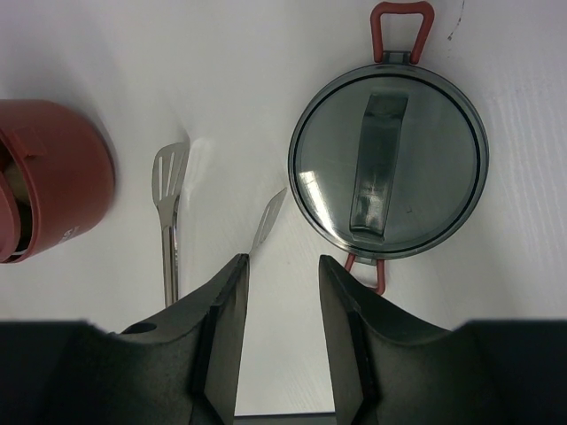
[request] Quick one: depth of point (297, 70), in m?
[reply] 0.263m
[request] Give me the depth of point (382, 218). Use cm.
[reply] 22.9cm
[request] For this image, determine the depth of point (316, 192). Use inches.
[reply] 10.9in
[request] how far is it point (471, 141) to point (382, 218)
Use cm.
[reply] 7.9cm
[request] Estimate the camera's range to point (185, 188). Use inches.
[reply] 13.1in
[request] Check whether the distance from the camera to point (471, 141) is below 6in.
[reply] No
